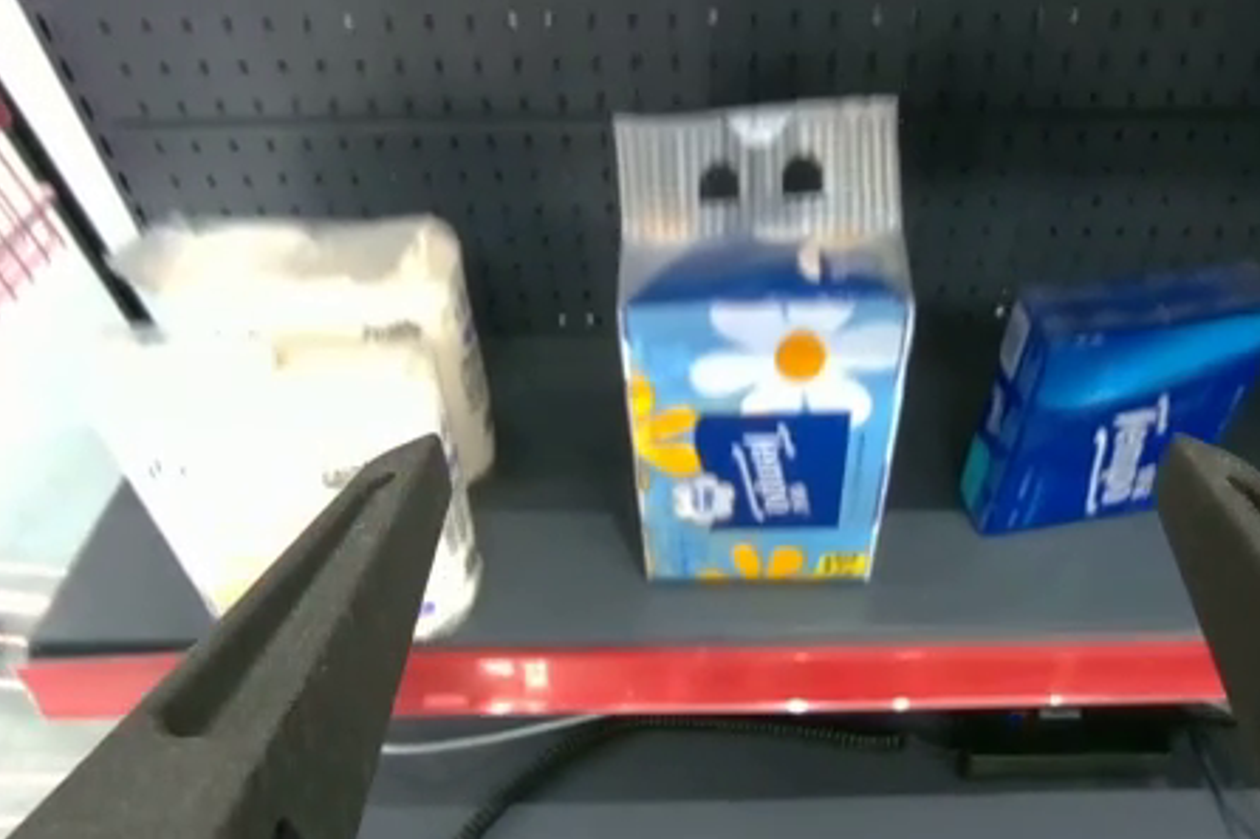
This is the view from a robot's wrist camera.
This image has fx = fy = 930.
- How far from the camera would you say the flower-printed tissue box at (x=764, y=230) is?
- About 17.3 inches.
- How wide does the flower-printed tissue box at (x=764, y=230) measure?
- About 5.2 inches.
- The flower-printed tissue box at (x=764, y=230) from the boxy blue tissue pack at (x=1134, y=357), distance?
- About 8.3 inches.
